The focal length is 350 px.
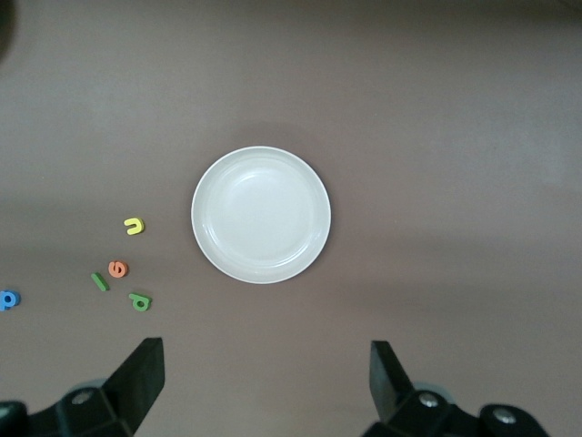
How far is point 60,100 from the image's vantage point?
50.6cm

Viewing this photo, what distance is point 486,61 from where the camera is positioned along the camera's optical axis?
487 millimetres

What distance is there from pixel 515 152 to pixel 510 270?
0.582 feet

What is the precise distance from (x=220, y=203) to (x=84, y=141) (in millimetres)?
221

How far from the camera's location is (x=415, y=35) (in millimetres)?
484

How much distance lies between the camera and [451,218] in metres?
0.522

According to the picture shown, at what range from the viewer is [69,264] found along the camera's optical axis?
545 millimetres

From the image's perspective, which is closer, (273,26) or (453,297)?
(273,26)

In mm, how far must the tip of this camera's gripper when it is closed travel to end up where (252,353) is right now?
429

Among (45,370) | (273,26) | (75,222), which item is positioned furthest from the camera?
(45,370)

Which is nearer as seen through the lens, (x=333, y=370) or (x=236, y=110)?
(x=236, y=110)

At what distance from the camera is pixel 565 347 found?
0.547 metres

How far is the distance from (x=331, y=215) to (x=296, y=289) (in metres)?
0.132

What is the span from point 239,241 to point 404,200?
25.2cm

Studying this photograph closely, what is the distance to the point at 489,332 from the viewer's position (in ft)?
1.792

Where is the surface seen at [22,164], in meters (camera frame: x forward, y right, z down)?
(0.521, -0.406, -0.083)

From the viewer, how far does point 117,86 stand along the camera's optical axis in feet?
1.645

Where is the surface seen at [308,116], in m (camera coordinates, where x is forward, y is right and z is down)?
(0.503, 0.022, -0.148)

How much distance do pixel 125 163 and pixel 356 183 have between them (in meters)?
0.341

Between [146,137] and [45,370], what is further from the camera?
[45,370]

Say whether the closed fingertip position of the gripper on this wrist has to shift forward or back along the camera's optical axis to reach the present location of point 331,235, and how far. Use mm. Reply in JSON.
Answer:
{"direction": "forward", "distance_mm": 365}

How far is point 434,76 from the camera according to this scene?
19.36 inches

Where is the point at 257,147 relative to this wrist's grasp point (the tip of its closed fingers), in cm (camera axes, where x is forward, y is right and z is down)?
(32.1, -3.8, -16.0)

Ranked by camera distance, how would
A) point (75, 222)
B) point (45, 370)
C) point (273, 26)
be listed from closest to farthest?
point (273, 26)
point (75, 222)
point (45, 370)

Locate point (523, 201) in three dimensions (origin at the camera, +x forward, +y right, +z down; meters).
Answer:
(0.516, 0.340, -0.027)

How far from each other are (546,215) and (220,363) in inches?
21.70

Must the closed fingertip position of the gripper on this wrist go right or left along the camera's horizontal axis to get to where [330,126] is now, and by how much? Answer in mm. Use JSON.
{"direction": "right", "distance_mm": 64}
